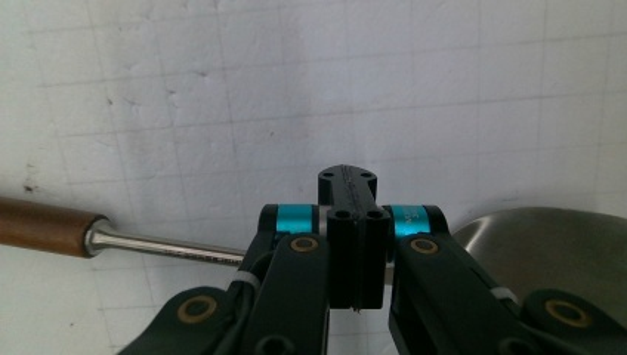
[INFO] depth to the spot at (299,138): 13 cm
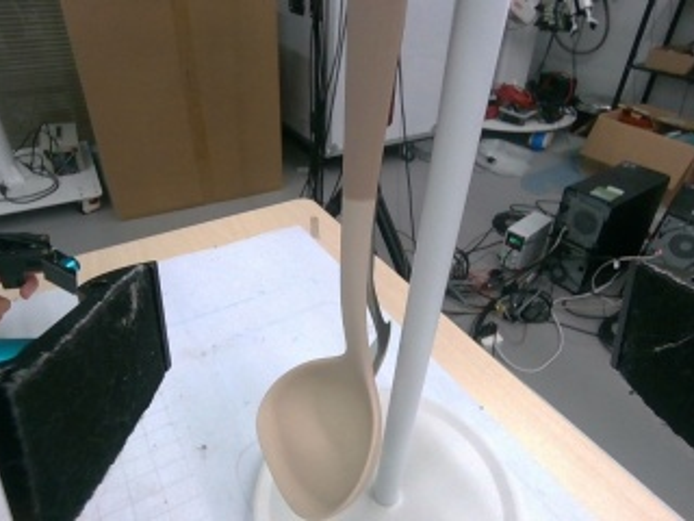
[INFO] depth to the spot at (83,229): 183 cm
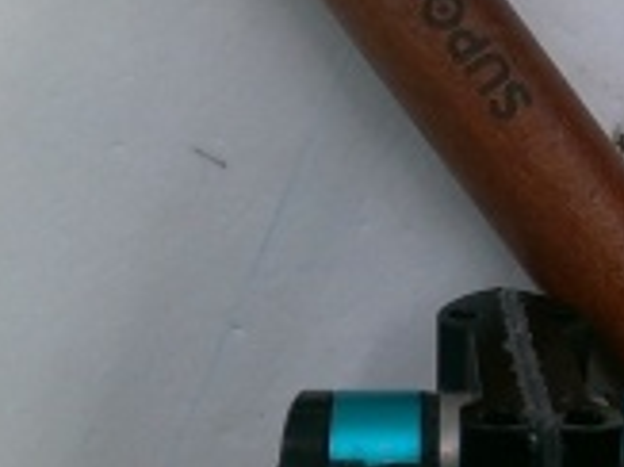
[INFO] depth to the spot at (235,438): 12 cm
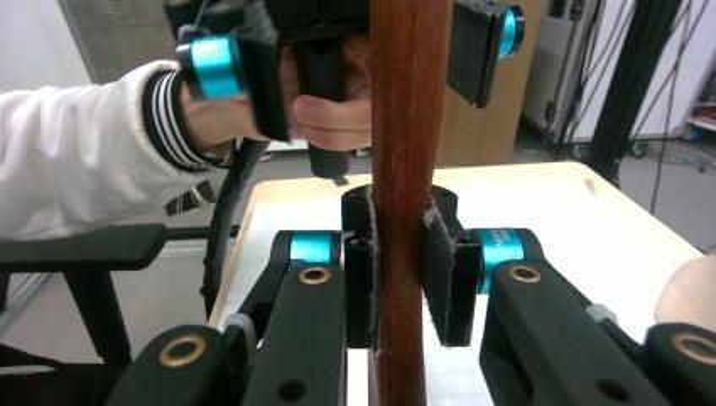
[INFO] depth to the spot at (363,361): 33 cm
